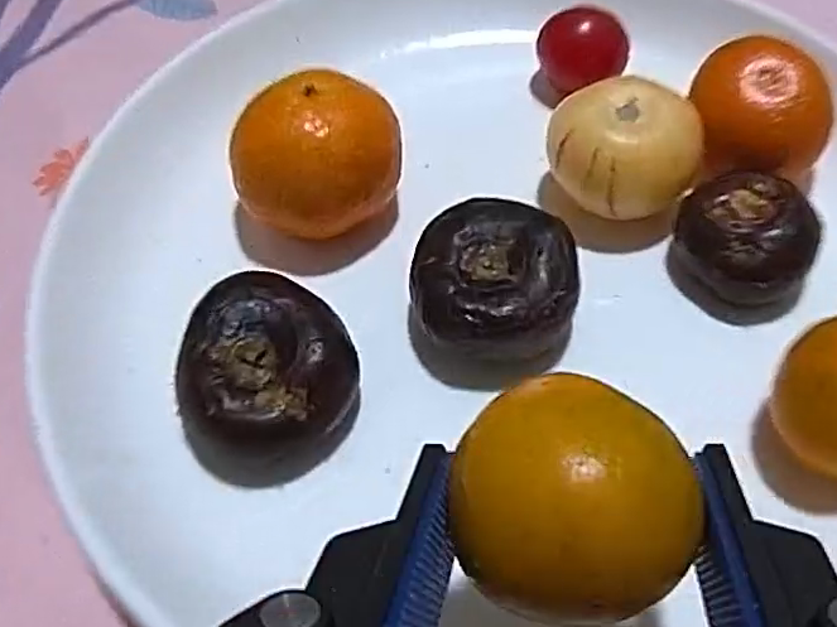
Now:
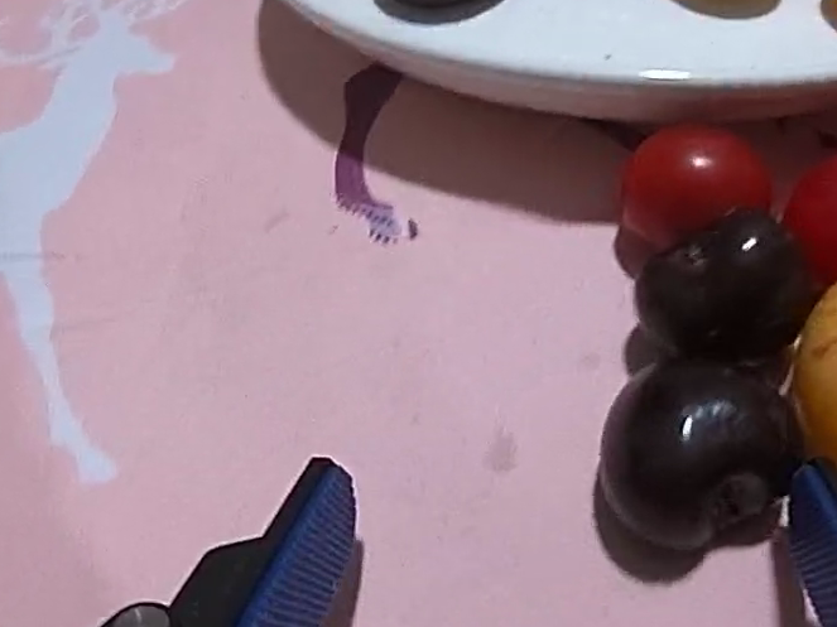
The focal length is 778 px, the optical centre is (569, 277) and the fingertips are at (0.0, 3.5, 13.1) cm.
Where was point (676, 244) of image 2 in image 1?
out of view
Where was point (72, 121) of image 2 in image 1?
out of view
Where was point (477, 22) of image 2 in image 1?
[307, 484]
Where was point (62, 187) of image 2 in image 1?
out of view
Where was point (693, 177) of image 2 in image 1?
out of view
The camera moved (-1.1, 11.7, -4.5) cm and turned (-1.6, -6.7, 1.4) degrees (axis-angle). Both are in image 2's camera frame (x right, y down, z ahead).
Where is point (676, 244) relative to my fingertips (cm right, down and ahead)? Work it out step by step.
In image 1: out of view, so can't triangulate
Depth by eye ≈ 14.0 cm
Right of the camera = (x − centre x) × depth ÷ focal length = (676 − 569) × 14.0 ÷ 778 = 1.9 cm
Down from the camera = (y − centre y) × depth ÷ focal length = (244 − 277) × 14.0 ÷ 778 = -0.6 cm
Offset = (right, down, depth) − fingertips = (1.9, -0.6, 14.0) − (0.0, 3.5, 13.1) = (1.9, -4.1, 0.9) cm
Between the fingers? no
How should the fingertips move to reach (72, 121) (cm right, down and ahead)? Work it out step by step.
In image 1: out of view, so can't triangulate
Depth by eye ≈ 20.8 cm
Right of the camera ≈ -15.9 cm
Down from the camera ≈ -5.0 cm
Offset = (right, down, depth) − fingertips = (-15.9, -5.0, 20.8) − (0.0, 3.5, 13.1) = (-15.9, -8.5, 7.7) cm
Between the fingers? no
